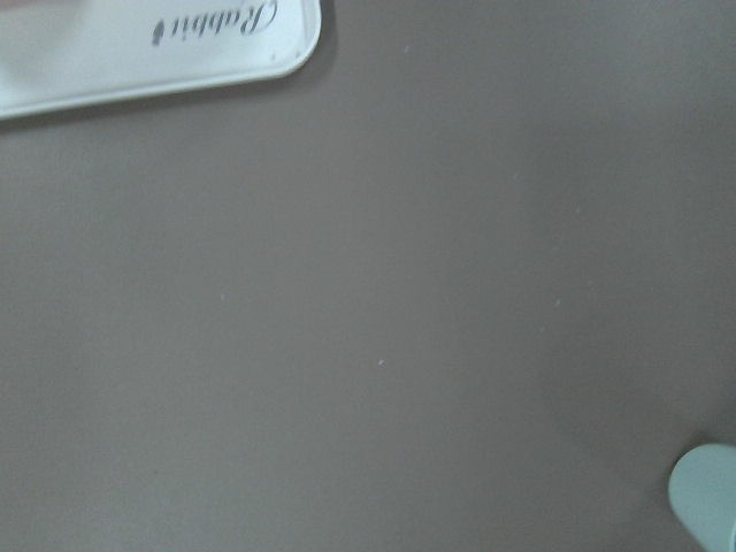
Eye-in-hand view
Question: So how far away from us is the point at <442, 343> in this picture?
Answer: 383 mm.

Question: What distance separates the point at <125, 338> from the camera?
Answer: 385 mm.

Question: Tell me how far into the scene the point at <447, 337> sits, measured from the camera.
Answer: 383 mm.

